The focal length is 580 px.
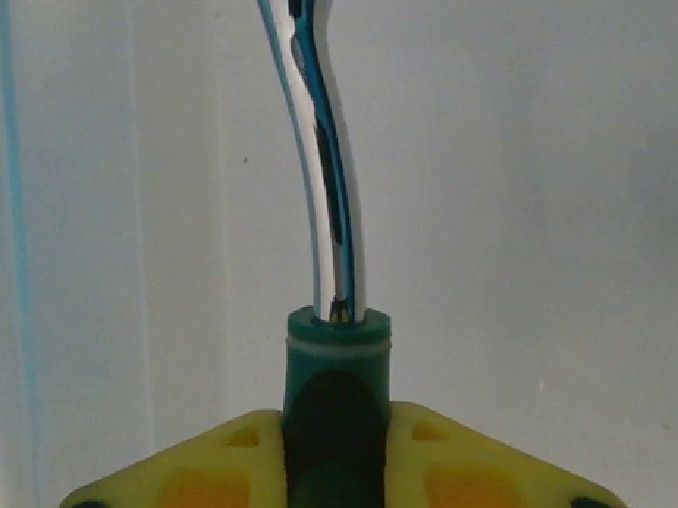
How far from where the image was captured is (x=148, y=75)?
0.188 meters

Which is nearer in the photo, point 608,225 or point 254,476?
point 254,476

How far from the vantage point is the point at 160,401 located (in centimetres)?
20.6

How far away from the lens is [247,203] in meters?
0.175

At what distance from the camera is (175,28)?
0.591ft

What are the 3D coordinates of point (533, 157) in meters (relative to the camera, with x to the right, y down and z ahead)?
(0.045, -0.022, 0.132)

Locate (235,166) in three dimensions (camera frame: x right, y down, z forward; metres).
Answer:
(-0.032, -0.027, 0.175)

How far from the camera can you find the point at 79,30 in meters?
0.202

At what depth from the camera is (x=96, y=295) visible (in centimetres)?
21.6

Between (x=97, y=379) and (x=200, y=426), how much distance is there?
0.175ft

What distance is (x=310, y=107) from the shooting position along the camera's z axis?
0.244ft

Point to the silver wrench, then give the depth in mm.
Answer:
[327, 146], 76 mm

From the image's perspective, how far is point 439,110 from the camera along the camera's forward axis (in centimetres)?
14.2

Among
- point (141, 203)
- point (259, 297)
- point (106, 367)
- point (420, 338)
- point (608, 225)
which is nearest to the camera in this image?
point (608, 225)

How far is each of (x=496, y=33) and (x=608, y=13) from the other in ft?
0.078

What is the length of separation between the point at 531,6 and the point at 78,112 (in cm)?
16.2

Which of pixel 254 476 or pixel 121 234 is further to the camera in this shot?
pixel 121 234
